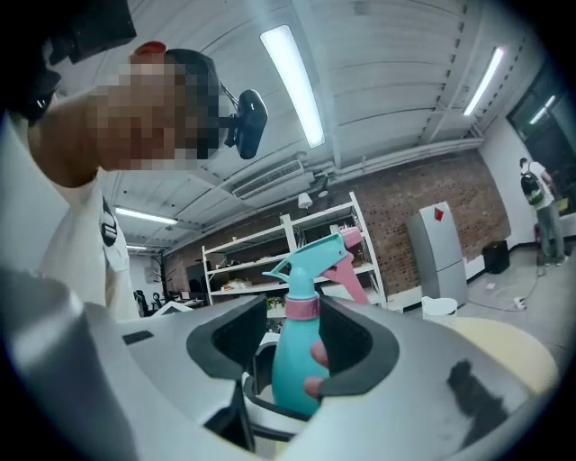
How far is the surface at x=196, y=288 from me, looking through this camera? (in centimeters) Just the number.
316

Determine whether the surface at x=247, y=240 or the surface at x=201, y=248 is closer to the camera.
surface at x=247, y=240

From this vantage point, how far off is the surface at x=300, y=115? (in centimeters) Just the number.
111

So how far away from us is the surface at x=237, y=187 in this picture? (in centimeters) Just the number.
241

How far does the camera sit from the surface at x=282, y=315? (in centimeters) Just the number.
187

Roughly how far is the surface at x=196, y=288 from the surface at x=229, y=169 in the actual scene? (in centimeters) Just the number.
327

